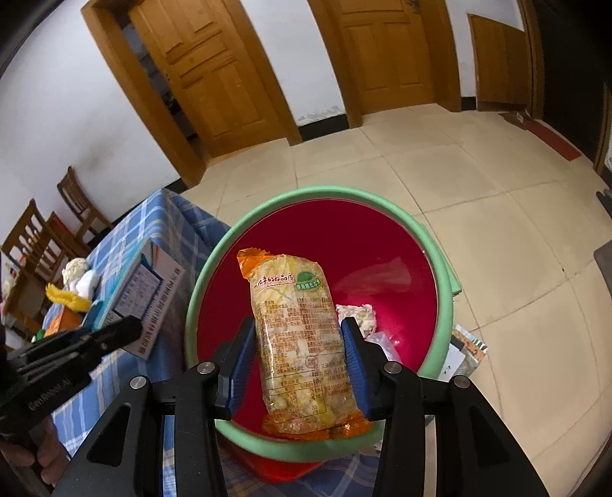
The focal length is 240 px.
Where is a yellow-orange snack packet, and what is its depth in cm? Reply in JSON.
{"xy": [306, 388], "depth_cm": 8.8}
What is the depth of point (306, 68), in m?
1.109
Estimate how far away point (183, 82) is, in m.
1.307
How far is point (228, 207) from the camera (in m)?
1.322
